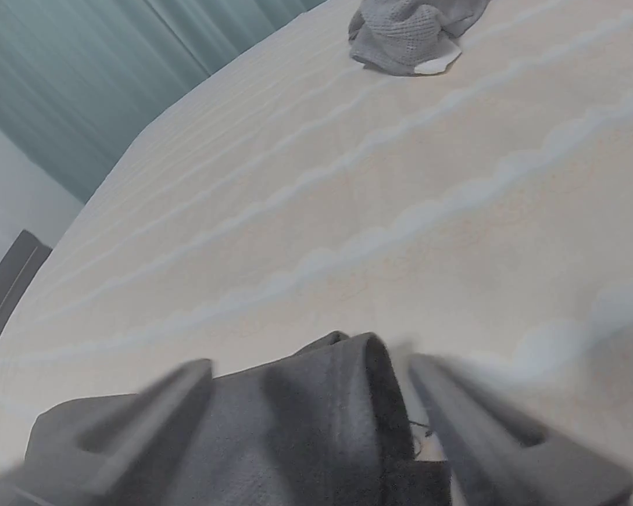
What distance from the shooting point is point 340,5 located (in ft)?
1.982

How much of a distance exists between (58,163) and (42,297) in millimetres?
2010

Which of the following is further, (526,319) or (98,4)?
(98,4)

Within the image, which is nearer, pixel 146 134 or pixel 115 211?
pixel 115 211

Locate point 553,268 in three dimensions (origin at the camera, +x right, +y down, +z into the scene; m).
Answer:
(0.086, 0.008, 0.094)

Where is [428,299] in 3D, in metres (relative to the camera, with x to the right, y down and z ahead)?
(0.044, 0.019, 0.116)

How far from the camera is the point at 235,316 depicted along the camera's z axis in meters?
0.169

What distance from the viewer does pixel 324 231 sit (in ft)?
0.559

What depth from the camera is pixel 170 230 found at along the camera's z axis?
291mm

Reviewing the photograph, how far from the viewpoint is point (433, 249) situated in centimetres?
12.7

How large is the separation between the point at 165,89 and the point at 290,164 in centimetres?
161.8

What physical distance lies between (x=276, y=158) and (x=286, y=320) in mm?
159

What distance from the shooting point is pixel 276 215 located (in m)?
0.204

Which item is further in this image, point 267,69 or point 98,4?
point 98,4

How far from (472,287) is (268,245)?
12.2 cm

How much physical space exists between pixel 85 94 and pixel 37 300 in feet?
5.125

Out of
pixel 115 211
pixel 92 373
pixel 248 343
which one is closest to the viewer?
pixel 248 343

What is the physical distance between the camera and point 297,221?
18.9cm

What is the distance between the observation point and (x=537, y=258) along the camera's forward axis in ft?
0.326

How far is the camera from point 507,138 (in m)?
0.134

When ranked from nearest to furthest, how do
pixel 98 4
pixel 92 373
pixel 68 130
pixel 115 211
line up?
pixel 92 373 < pixel 115 211 < pixel 98 4 < pixel 68 130

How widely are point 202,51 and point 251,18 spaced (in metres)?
0.308

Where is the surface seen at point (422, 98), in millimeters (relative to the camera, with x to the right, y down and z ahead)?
(77, -108, 191)
